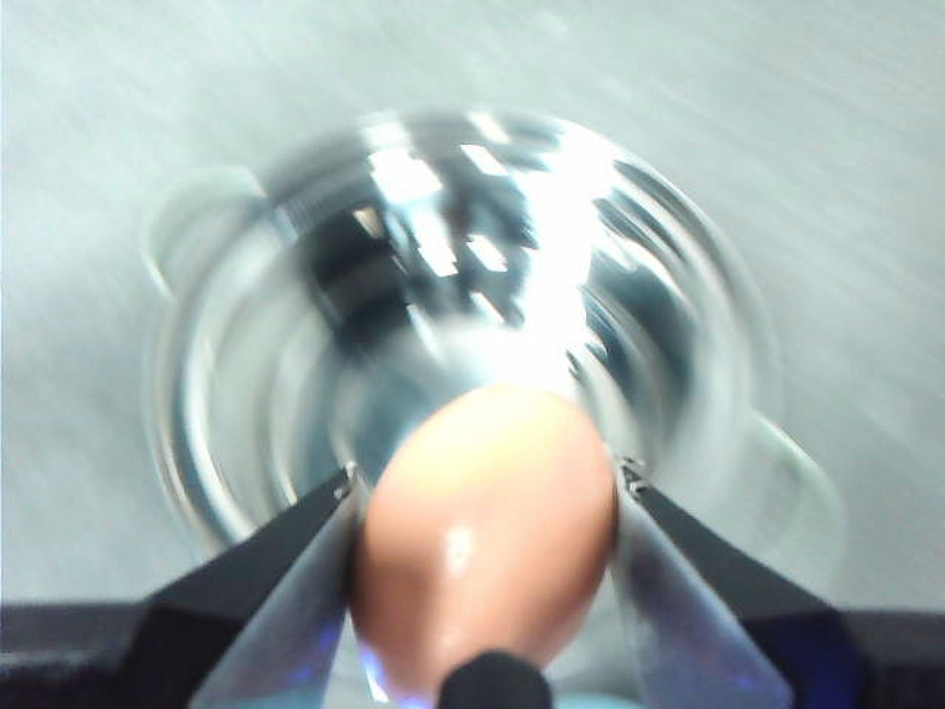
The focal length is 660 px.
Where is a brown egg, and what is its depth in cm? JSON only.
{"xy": [483, 550], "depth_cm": 9.9}
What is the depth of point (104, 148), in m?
0.459
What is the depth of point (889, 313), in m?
0.405
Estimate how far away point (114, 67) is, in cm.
48.8
